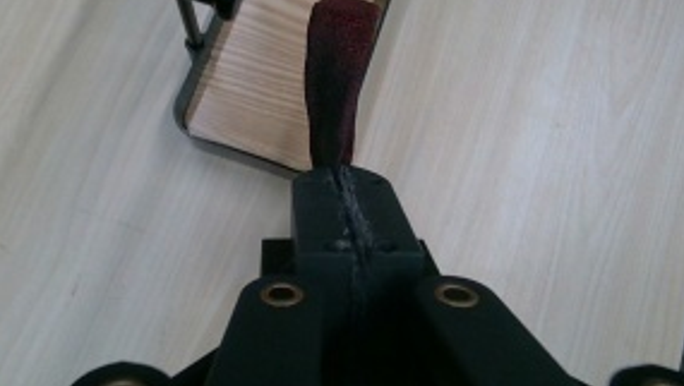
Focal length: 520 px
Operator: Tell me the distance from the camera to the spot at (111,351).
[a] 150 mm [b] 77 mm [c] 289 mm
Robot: [c]
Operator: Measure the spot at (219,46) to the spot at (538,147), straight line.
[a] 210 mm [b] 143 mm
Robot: [a]
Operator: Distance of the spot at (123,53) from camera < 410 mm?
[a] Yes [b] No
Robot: [a]
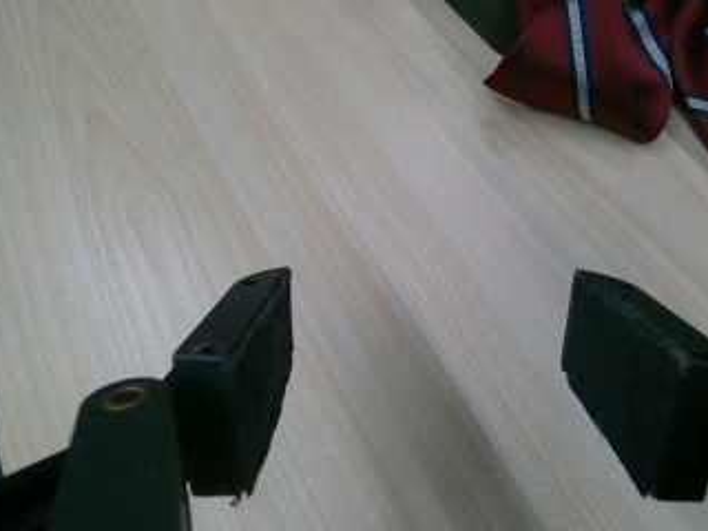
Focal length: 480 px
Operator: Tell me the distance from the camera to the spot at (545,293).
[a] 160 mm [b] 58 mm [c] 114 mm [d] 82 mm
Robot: [a]
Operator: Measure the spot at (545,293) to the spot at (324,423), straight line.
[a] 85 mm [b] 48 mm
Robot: [a]
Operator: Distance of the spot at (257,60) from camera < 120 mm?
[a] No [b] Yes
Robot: [a]
